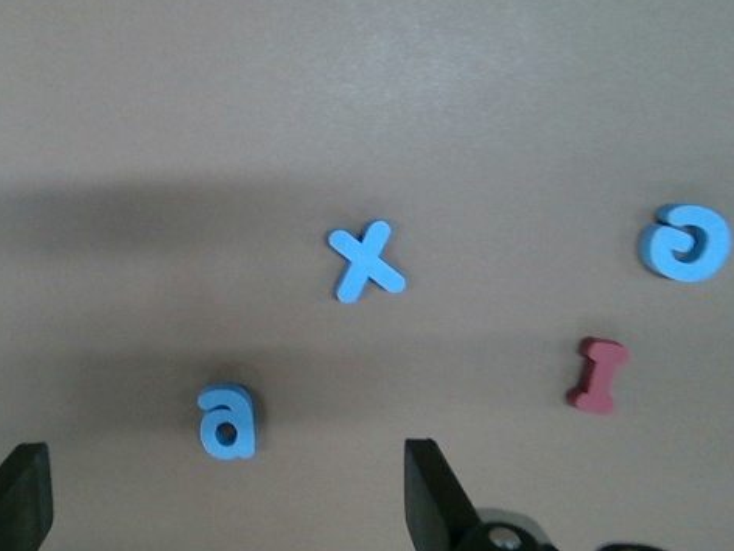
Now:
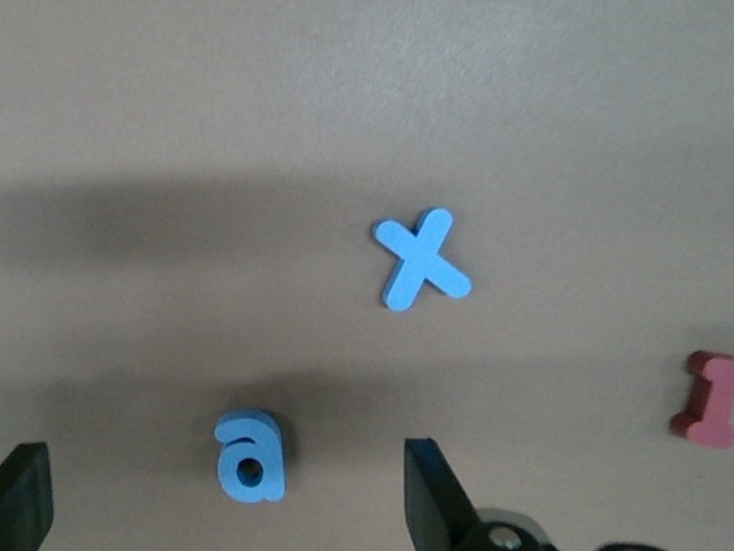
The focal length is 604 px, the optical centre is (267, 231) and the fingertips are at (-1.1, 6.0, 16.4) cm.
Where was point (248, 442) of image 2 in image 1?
[224, 409]
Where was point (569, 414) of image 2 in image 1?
[486, 388]
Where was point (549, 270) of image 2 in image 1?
[469, 271]
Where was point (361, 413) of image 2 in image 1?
[318, 387]
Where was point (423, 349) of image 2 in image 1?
[368, 334]
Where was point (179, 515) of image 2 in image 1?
[167, 470]
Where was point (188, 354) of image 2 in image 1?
[176, 336]
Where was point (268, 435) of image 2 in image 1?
[241, 403]
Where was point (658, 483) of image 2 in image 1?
[556, 444]
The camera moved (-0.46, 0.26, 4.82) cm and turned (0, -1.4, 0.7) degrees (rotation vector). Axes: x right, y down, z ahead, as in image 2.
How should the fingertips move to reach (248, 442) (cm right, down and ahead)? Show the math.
Match in image 1: (224, 409)
Lens distortion: small
Without the rotation = (224, 409) rotated by (0, 1.4, -0.7) degrees = (241, 409)
Shift in y = 409 - 442 = -33 px
Pixels from centre = 409 - 231 = 178 px
Depth = (focal length * move down - pixels from centre * move ahead) / shift = (604 * 0.26 - 178 * 4.82) / (-33) = (157.04 - 857.96) / (-33) = -700.92 / (-33) = 21.2 cm
Right of the camera = (x - centre x) * depth / focal length = (248 - 267) * 21.2 / 604 = -0.7 cm
Down from the camera = (y - centre y) * depth / focal length = (442 - 231) * 21.2 / 604 = 7.4 cm
From the fingertips = (right, down, depth) - fingertips = (-0.7, 7.4, 21.2) - (-1.1, 6.0, 16.4) = (0.4, 1.4, 4.8) cm
Would closing now pinch that exact spot? no
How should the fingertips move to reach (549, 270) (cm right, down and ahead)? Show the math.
Match in image 1: (469, 271)
Lens distortion: small
Without the rotation = (469, 271) rotated by (0, 1.4, -0.7) degrees = (486, 269)
Shift in x = 486 - 549 = -63 px
Pixels from centre = 486 - 267 = 219 px
Depth = (focal length * move right - pixels from centre * move ahead) / shift = (604 * (-0.46) - 219 * 4.82) / (-63) = (-277.84 - 1055.58) / (-63) = -1333.42 / (-63) = 21.2 cm
Right of the camera = (x - centre x) * depth / focal length = (549 - 267) * 21.2 / 604 = 9.9 cm
Down from the camera = (y - centre y) * depth / focal length = (270 - 231) * 21.2 / 604 = 1.4 cm
From the fingertips = (right, down, depth) - fingertips = (9.9, 1.4, 21.2) - (-1.1, 6.0, 16.4) = (11.0, -4.6, 4.8) cm
Would closing now pinch that exact spot? no
